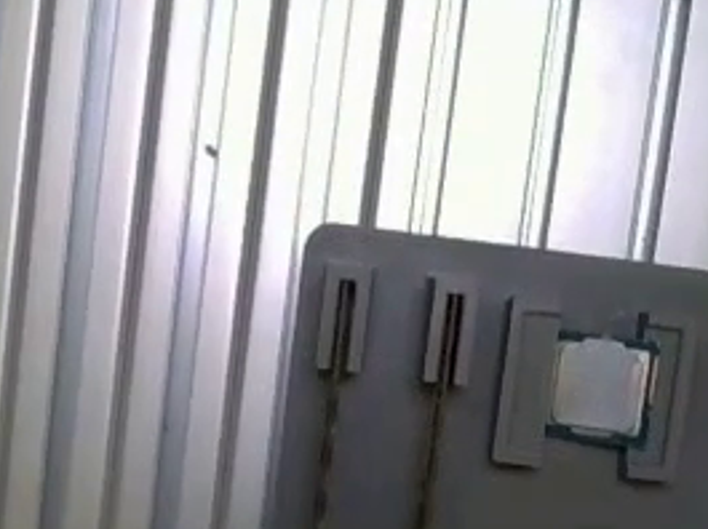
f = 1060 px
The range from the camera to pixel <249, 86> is 15.0in.
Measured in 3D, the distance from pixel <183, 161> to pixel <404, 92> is 3.2in.
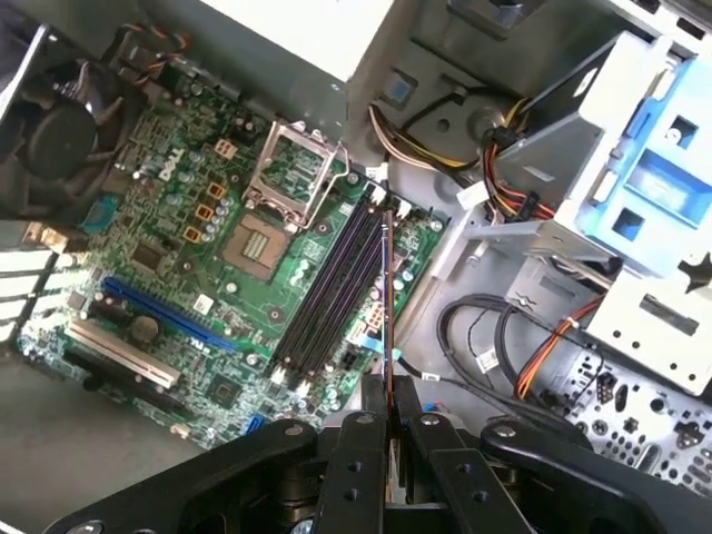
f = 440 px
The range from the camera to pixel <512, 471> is 4.1in.
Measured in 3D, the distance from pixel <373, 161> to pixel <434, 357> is 6.4in.
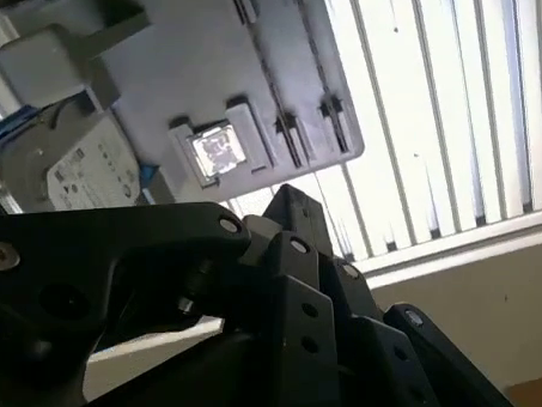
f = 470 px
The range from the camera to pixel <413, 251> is 16.7in.
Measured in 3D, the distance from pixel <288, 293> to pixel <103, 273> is 1.4in.
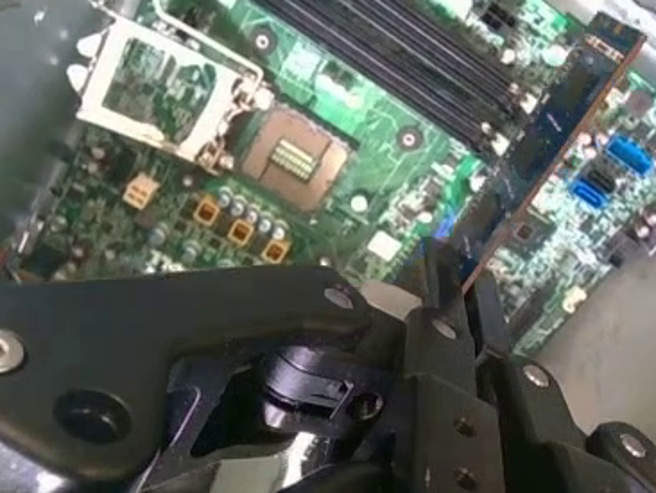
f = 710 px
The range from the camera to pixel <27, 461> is 2.6in.
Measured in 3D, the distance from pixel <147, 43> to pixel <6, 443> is 11.1in.
